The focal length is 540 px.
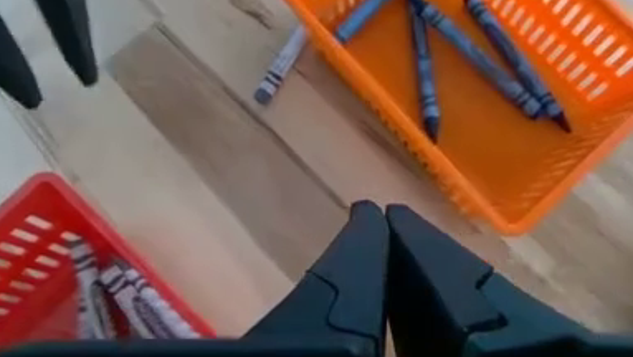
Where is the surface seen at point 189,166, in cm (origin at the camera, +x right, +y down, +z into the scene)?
(-6.4, -0.7, 27.4)

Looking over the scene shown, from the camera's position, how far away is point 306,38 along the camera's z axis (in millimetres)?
285

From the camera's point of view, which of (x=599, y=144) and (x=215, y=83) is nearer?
(x=599, y=144)

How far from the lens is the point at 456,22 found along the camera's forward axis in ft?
0.936

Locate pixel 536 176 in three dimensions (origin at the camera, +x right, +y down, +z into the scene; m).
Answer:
(0.107, -0.001, 0.257)

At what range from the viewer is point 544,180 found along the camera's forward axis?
0.234 meters

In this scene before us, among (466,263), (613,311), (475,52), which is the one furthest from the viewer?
(475,52)

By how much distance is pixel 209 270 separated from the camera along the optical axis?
0.860ft

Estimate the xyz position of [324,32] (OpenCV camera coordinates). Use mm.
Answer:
(4, -63, 227)

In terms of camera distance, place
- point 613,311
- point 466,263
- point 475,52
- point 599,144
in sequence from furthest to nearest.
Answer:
point 475,52 > point 613,311 > point 599,144 > point 466,263

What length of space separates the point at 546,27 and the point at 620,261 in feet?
0.399

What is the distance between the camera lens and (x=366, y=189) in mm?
269

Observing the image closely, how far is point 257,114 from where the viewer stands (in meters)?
0.280

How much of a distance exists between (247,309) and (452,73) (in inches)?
6.21

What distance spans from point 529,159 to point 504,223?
7.4 centimetres

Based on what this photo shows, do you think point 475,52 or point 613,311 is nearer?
point 613,311

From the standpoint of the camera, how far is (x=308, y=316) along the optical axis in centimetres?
6.4

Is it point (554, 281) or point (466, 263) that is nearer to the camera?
point (466, 263)

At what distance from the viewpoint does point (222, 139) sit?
10.91 inches

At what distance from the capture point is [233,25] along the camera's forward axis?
0.960 ft

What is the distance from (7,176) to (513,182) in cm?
25.3

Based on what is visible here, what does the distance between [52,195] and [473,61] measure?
0.683ft

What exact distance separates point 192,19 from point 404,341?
0.819 ft
